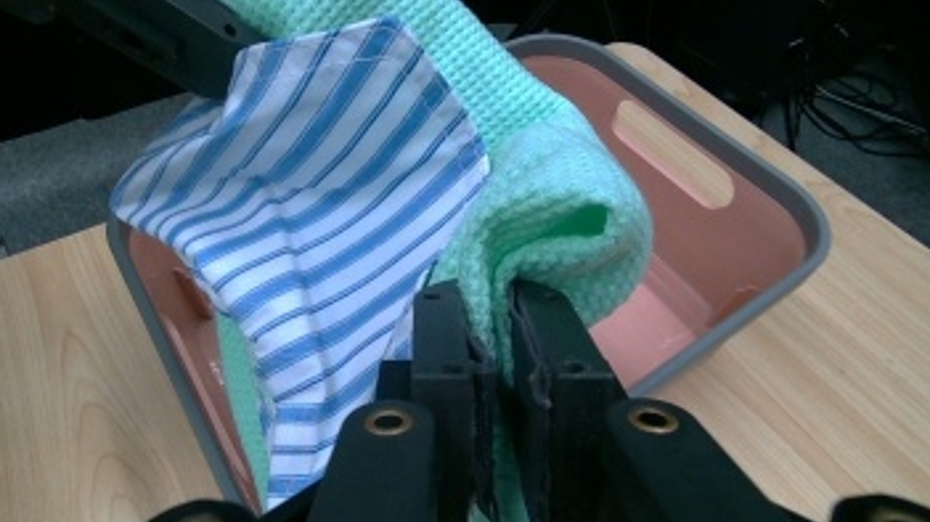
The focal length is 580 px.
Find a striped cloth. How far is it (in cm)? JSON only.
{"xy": [306, 184], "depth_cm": 14.1}
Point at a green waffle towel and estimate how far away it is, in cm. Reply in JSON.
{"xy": [555, 229], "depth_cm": 9.4}
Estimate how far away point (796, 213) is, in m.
0.263
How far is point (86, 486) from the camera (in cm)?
25.8
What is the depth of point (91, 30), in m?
0.123
